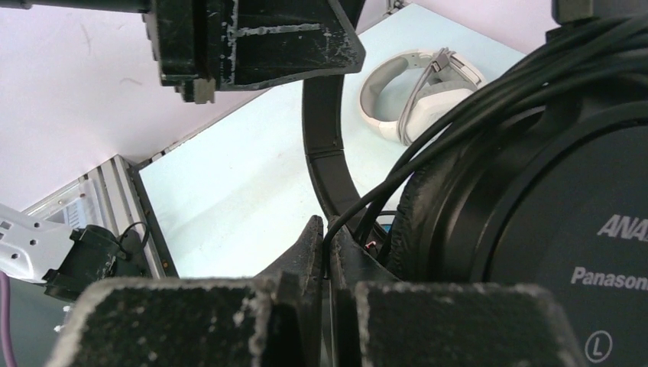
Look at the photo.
18 cm forward along the gripper axis — would that still leave it short of the white headphones at x=453, y=78? True or false?

true

How close are the fingertips to the earcup at x=424, y=185, distance-wise, in cm?

5.6 cm

Please say if the white headphones at x=453, y=78 is on the left or right of the tool.

right

